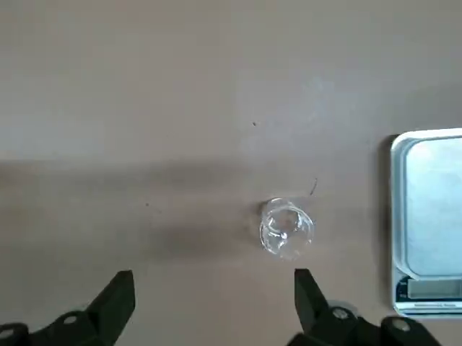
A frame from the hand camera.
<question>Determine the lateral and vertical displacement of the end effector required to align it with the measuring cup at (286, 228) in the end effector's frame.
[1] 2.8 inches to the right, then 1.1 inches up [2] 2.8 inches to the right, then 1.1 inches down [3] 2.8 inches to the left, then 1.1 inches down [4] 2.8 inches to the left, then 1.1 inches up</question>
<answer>2</answer>
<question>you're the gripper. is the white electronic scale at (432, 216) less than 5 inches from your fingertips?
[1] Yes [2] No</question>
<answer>2</answer>
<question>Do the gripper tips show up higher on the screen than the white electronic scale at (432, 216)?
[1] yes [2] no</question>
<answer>2</answer>
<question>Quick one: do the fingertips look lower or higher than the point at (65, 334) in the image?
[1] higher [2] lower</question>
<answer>1</answer>
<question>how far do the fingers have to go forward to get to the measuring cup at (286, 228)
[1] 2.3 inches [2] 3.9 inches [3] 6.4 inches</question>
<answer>3</answer>
